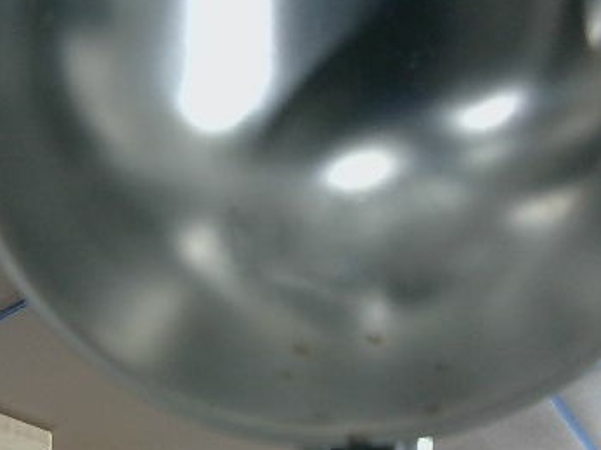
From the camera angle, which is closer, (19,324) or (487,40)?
(487,40)

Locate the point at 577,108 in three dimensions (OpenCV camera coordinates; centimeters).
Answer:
(4.0, -1.7, 11.6)

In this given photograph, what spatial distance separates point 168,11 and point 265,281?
41 millimetres

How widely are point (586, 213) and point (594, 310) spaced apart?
0.01 metres

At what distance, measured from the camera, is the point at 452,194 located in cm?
11.0

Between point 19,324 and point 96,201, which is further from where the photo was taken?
point 19,324

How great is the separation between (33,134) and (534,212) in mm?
70

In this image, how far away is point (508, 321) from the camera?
107mm

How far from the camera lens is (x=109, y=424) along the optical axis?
620 millimetres

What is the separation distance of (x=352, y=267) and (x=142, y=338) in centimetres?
2.9

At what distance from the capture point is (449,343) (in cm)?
10.5

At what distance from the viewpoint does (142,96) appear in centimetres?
11.0

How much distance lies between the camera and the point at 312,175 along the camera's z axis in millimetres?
109

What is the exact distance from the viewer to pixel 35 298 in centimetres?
11.0

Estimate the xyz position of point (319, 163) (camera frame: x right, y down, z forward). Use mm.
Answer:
(3, -8, 109)

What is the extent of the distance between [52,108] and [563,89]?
73 millimetres

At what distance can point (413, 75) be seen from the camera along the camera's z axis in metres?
0.11

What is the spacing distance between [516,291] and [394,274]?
0.056ft

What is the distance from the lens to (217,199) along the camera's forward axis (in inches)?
4.26

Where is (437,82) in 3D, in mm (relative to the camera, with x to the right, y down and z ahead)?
(19, -20, 114)

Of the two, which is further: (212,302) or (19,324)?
(19,324)
